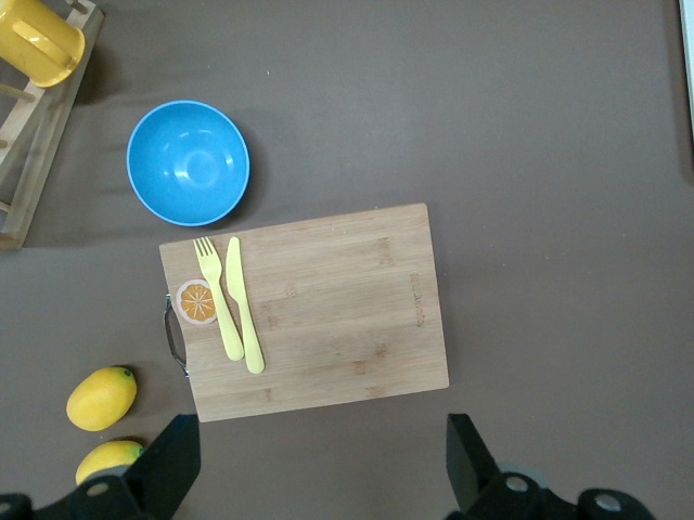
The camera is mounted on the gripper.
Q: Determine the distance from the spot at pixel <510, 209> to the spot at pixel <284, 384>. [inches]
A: 14.1 inches
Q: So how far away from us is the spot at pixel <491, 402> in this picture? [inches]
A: 21.8 inches
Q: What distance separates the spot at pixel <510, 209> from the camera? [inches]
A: 20.4 inches
